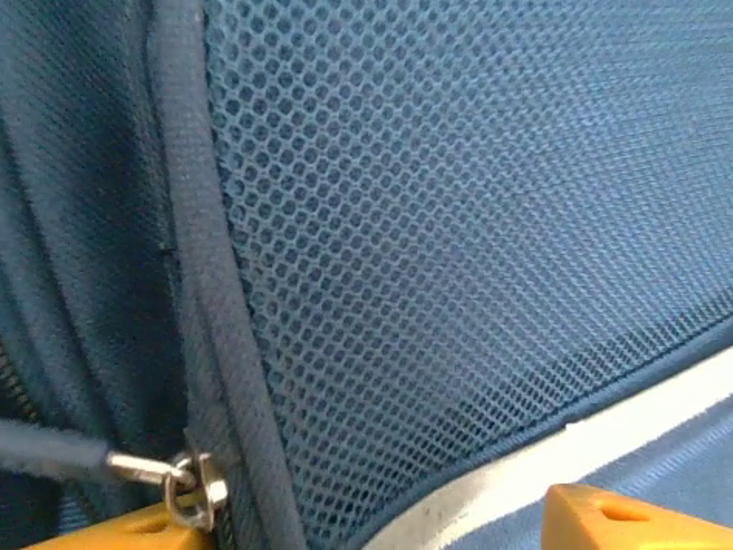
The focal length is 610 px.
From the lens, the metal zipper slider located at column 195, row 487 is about 7.4 cm away.
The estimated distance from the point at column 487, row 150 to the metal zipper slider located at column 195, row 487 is 6.1 cm.
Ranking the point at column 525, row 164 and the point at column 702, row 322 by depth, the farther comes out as the point at column 702, row 322.
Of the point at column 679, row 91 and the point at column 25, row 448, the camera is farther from the point at column 679, row 91.
